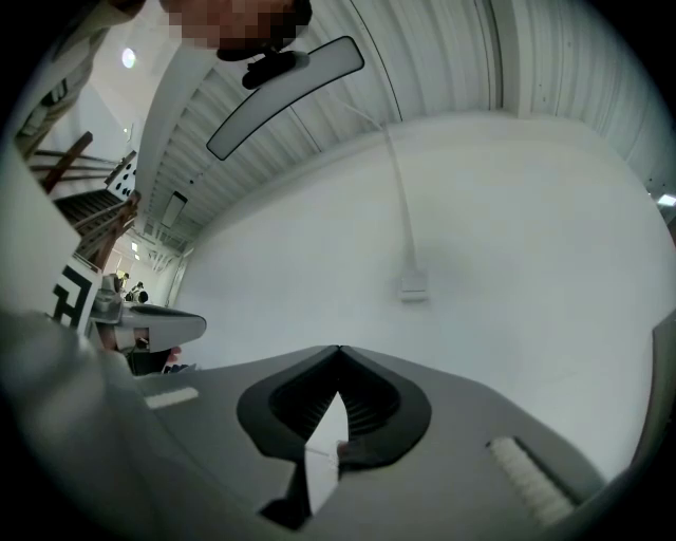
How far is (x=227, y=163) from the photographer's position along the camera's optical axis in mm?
1214

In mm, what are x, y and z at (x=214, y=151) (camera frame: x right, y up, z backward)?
(-883, 812, -806)

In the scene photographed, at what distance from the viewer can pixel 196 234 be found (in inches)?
88.92

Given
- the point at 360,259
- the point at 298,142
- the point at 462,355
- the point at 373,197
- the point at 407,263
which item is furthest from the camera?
the point at 298,142

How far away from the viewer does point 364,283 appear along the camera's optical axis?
532 mm

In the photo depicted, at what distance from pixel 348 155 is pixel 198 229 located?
9.513 ft

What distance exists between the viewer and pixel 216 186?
1473mm

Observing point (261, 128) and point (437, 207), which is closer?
point (437, 207)

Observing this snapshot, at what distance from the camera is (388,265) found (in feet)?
1.704

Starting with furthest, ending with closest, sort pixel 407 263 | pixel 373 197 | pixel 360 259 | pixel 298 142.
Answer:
1. pixel 298 142
2. pixel 373 197
3. pixel 360 259
4. pixel 407 263

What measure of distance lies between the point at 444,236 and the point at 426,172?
35.0 centimetres

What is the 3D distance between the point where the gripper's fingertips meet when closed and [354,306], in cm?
41.9

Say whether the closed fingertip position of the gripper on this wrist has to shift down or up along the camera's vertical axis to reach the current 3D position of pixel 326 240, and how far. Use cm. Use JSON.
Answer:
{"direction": "up", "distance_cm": 16.7}

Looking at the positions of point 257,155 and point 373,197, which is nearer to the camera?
point 373,197

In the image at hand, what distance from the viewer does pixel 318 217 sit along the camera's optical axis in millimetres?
785

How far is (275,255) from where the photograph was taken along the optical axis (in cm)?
82.2

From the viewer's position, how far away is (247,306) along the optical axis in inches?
30.02

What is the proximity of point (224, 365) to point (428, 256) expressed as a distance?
1102mm

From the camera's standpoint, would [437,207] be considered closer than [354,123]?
Yes

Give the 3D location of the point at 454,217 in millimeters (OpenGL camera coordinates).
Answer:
(403, 173, -475)

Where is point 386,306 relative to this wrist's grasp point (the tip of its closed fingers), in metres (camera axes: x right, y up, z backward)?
(0.149, -0.072, -0.363)

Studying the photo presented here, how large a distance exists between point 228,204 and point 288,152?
1.188 m

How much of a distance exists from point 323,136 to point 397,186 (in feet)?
2.830

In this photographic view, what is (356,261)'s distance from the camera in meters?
0.582

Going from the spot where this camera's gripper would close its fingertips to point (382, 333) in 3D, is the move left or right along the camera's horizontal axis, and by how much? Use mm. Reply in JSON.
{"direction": "right", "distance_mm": 134}

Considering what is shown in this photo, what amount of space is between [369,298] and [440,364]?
28.3 cm

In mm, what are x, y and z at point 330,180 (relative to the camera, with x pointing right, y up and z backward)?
(-59, 521, -893)
